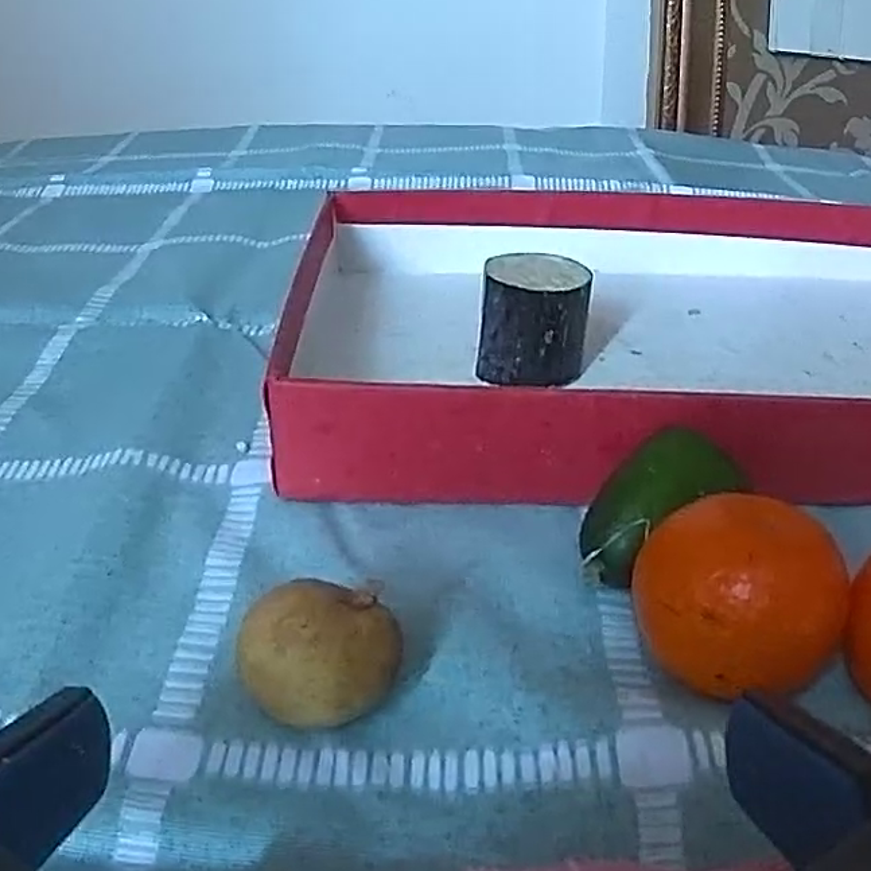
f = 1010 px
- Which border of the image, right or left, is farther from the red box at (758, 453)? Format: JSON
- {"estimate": "left"}
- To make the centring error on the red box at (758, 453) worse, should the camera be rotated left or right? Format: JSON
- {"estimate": "left"}
